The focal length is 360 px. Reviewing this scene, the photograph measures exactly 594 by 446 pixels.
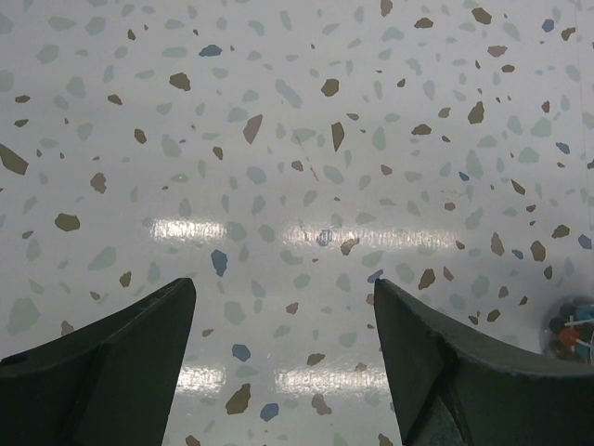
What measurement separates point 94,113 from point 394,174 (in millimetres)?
259

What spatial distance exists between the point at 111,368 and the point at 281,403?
9.08 inches

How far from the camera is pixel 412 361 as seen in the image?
0.322 feet

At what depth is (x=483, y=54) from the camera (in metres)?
0.35

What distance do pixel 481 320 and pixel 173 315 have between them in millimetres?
280

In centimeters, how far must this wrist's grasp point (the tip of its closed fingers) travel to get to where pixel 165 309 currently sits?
4.9

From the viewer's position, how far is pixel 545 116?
1.132ft

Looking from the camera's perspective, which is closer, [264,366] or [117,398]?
[117,398]

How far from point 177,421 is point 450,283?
9.75 inches

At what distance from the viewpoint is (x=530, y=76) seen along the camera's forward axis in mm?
349

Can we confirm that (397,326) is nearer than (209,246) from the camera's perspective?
Yes

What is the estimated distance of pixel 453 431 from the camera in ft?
0.24

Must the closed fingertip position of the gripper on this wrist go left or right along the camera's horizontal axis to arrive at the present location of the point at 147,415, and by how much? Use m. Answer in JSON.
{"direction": "left", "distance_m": 0.036}

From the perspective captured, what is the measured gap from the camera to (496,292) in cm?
31.6

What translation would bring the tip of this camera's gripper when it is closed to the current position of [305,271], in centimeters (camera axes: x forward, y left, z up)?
(15.1, -1.0, -1.3)

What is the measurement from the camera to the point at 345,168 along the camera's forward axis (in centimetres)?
31.5

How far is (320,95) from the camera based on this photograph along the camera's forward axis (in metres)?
0.32

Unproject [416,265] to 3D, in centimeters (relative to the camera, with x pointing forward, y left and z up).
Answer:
(31.1, -9.8, -3.4)

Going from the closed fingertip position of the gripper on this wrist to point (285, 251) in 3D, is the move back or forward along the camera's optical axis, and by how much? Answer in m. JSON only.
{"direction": "forward", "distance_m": 0.152}

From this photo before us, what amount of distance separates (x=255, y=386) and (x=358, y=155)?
0.686ft

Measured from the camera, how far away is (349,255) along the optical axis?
30.6cm

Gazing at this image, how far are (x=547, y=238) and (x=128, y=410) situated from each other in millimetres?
361

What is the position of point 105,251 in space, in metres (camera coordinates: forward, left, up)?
(0.284, 0.156, -0.020)

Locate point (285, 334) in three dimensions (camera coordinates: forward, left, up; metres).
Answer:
(0.291, 0.014, -0.088)

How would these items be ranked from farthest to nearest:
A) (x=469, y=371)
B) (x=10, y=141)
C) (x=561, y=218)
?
1. (x=561, y=218)
2. (x=10, y=141)
3. (x=469, y=371)

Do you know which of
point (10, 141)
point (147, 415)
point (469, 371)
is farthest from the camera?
point (10, 141)

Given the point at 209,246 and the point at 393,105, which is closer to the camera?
the point at 209,246
